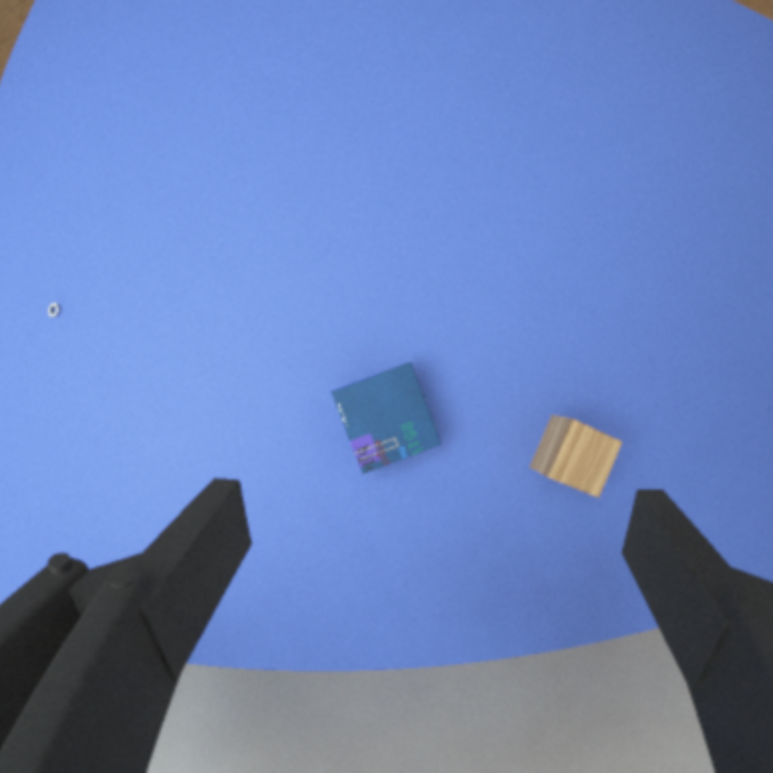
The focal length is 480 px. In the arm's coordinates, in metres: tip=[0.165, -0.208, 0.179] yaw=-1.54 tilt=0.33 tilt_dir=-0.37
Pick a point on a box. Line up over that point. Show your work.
Box: pixel (385, 417)
Where the gripper would land: (392, 422)
Gap right in the picture ≈ -0.006 m
Gap up in the picture ≈ 0.003 m
Picture right, in the arm's axes = (cos(yaw), sin(yaw)) = (cos(-1.54), sin(-1.54)) = (0.031, -1.000)
Picture up, in the arm's axes = (-sin(yaw), cos(yaw)) = (1.000, 0.031)
Move = gap right * picture right + gap up * picture up = -0.006 * (0.031, -1.000) + 0.003 * (1.000, 0.031) = (0.003, 0.006) m
Goal = tip + move = (0.165, -0.208) + (0.003, 0.006) = (0.168, -0.202) m
Distance to move = sqrt(0.003^2 + 0.006^2) = 0.007 m
Already lined up (within 0.02 m)? 0.007 < 0.02, so yes
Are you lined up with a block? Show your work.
Block: pixel (576, 455)
Where the gripper would land: (392, 422)
Gap right in the picture ≈ 0.148 m
Gap up in the picture ≈ -0.025 m
Picture right, in the arm's axes = (cos(yaw), sin(yaw)) = (cos(-1.54), sin(-1.54)) = (0.031, -1.000)
Picture up, in the arm's axes = (-sin(yaw), cos(yaw)) = (1.000, 0.031)
Move = gap right * picture right + gap up * picture up = 0.148 * (0.031, -1.000) + (-0.025) * (1.000, 0.031) = (-0.020, -0.149) m
Goal = tip + move = (0.165, -0.208) + (-0.020, -0.149) = (0.145, -0.357) m
Distance to move = sqrt((-0.020)^2 + (-0.149)^2) = 0.150 m
Lined up (within 0.02 m)? 0.150 >= 0.02, so no
